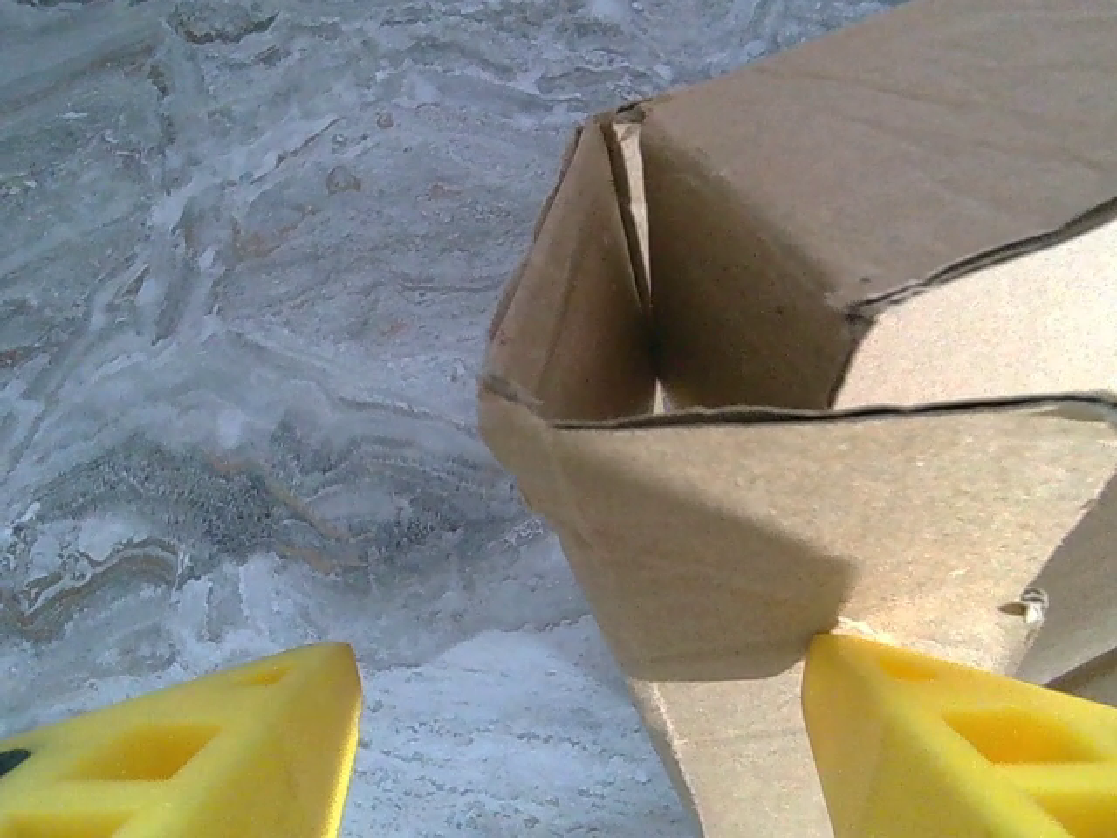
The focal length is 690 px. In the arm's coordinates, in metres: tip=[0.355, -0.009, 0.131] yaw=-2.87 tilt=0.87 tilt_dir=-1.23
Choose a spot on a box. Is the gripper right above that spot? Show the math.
Box: pixel (733, 524)
Going straight down, the gripper lands at: (611, 701)
Offset right in the picture ≈ 0.019 m
Offset up in the picture ≈ 0.013 m
Picture right, in the arm's axes = (cos(yaw), sin(yaw)) = (cos(-2.87), sin(-2.87)) = (-0.963, -0.268)
Picture up, in the arm's axes = (-sin(yaw), cos(yaw)) = (0.268, -0.963)
Move = offset right * picture right + offset up * picture up = 0.019 * (-0.963, -0.268) + 0.013 * (0.268, -0.963) = (-0.015, -0.018) m
Goal = tip + move = (0.355, -0.009) + (-0.015, -0.018) = (0.340, -0.027) m
Length of the move = sqrt((-0.015)^2 + (-0.018)^2) = 0.023 m
Lined up (within 0.02 m)? 0.023 >= 0.02, so no
